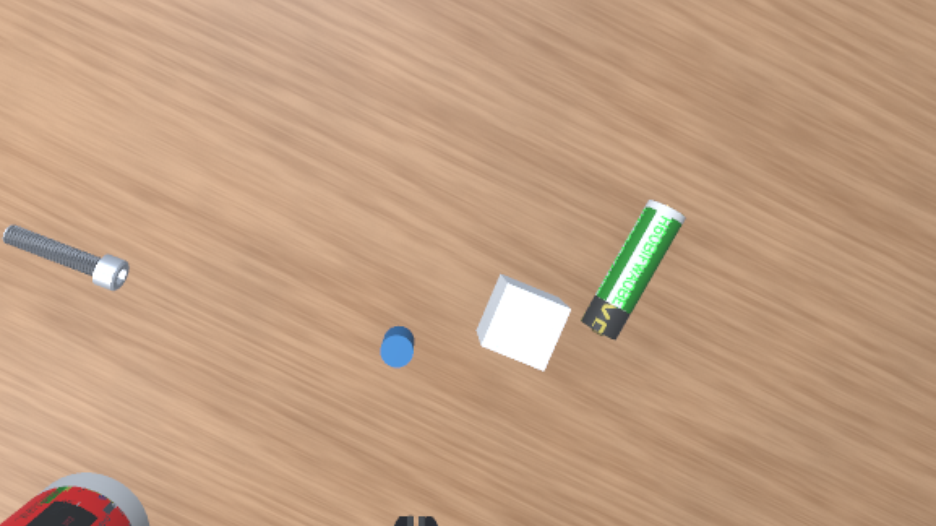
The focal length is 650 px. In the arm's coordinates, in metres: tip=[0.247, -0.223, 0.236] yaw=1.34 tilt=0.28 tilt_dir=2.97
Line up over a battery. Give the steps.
Battery: at (633, 268)
Spot straight below the gripper: (424, 331)
Offset right in the picture ≈ 0.094 m
Offset up in the picture ≈ 0.036 m
Picture right, in the arm's axes = (cos(yaw), sin(yaw)) = (cos(1.34), sin(1.34)) = (0.229, 0.973)
Picture up, in the arm's axes = (-sin(yaw), cos(yaw)) = (-0.973, 0.229)
Move = offset right × picture right + offset up × picture up = 0.094 × (0.229, 0.973) + 0.036 × (-0.973, 0.229) = (-0.014, 0.100) m
New position = tip + move = (0.247, -0.223) + (-0.014, 0.100) = (0.233, -0.123) m
Distance to move = √((-0.014)² + 0.100²) = 0.101 m
Lined up before moving (within 0.02 m)? 0.101 ≥ 0.02, so no
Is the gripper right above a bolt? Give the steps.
Bolt: at (70, 257)
Spot straight below the gripper: (424, 331)
Offset right in the picture ≈ -0.166 m
Offset up in the picture ≈ 0.035 m
Picture right, in the arm's axes = (cos(yaw), sin(yaw)) = (cos(1.34), sin(1.34)) = (0.229, 0.973)
Picture up, in the arm's axes = (-sin(yaw), cos(yaw)) = (-0.973, 0.229)
Move = offset right × picture right + offset up × picture up = -0.166 × (0.229, 0.973) + 0.035 × (-0.973, 0.229) = (-0.072, -0.154) m
New position = tip + move = (0.247, -0.223) + (-0.072, -0.154) = (0.175, -0.377) m
Distance to move = √((-0.072)² + (-0.154)²) = 0.170 m
Lined up (within 0.02 m)? 0.170 ≥ 0.02, so no
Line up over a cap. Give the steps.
Cap: at (398, 346)
Spot straight below the gripper: (424, 331)
Offset right in the picture ≈ -0.012 m
Offset up in the picture ≈ -0.003 m
Picture right, in the arm's axes = (cos(yaw), sin(yaw)) = (cos(1.34), sin(1.34)) = (0.229, 0.973)
Picture up, in the arm's axes = (-sin(yaw), cos(yaw)) = (-0.973, 0.229)
Move = offset right × picture right + offset up × picture up = -0.012 × (0.229, 0.973) + (-0.003) × (-0.973, 0.229) = (0.000, -0.012) m
New position = tip + move = (0.247, -0.223) + (0.000, -0.012) = (0.247, -0.235) m
Distance to move = √(0.000² + (-0.012)²) = 0.012 m
Lined up before moving (within 0.02 m)? 0.012 < 0.02, so yes
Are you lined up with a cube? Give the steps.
Cube: at (523, 322)
Spot straight below the gripper: (424, 331)
Offset right in the picture ≈ 0.043 m
Offset up in the picture ≈ 0.012 m
Picture right, in the arm's axes = (cos(yaw), sin(yaw)) = (cos(1.34), sin(1.34)) = (0.229, 0.973)
Picture up, in the arm's axes = (-sin(yaw), cos(yaw)) = (-0.973, 0.229)
Move = offset right × picture right + offset up × picture up = 0.043 × (0.229, 0.973) + 0.012 × (-0.973, 0.229) = (-0.002, 0.045) m
New position = tip + move = (0.247, -0.223) + (-0.002, 0.045) = (0.245, -0.178) m
Distance to move = √((-0.002)² + 0.045²) = 0.045 m
Lined up (within 0.02 m)? 0.045 ≥ 0.02, so no
